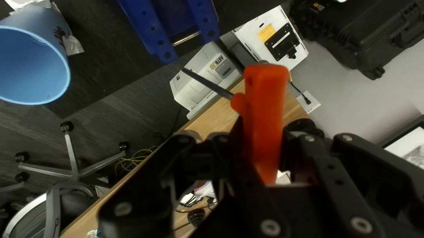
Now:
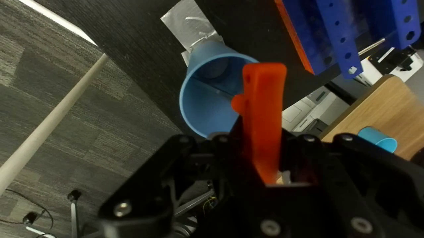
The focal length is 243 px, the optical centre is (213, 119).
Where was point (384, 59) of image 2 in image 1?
[277, 46]
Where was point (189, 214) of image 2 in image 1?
[100, 175]
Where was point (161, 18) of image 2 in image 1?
out of view
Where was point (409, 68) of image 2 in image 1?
[294, 56]
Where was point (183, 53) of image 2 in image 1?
[10, 12]
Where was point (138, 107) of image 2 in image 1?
hidden
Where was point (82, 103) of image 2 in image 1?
out of view
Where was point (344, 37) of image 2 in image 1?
[153, 26]
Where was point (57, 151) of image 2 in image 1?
out of view
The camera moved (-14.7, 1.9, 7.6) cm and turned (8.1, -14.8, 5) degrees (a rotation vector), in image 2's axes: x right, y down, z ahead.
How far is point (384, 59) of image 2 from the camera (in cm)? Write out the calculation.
Same point in image 1: (277, 46)
Lens distortion: small
Corrected for the turn = (277, 46) rotated by (-8.1, 14.8, -5) degrees = (341, 68)
Parallax in x = 341 − 384 = -43 px
Pixels from centre = 341 − 213 = 128 px
Depth = (focal length × move right − pixels from centre × move ahead) ÷ parallax = (243 × (-14.7) − 128 × 7.6) ÷ (-43) = (-3572.1 − 972.8) ÷ (-43) = -4544.9 ÷ (-43) = 105.7 cm
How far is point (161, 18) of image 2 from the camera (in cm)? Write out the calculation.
Same point in image 1: out of view, so can't triangulate
Depth ≈ 30.8 cm
